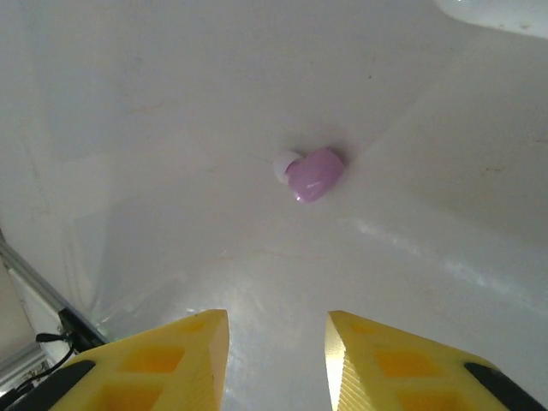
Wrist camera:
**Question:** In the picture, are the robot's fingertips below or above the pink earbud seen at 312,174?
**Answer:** In the picture, the robot's fingertips are below the pink earbud seen at 312,174.

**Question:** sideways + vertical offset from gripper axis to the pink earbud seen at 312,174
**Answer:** Move the gripper 1.3 centimeters right and 2.8 centimeters up.

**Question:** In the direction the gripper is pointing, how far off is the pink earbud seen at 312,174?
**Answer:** Roughly 4.3 centimeters ahead of the tips.

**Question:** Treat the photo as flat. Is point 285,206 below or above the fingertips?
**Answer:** Point 285,206 appears above the fingertips in the photo.

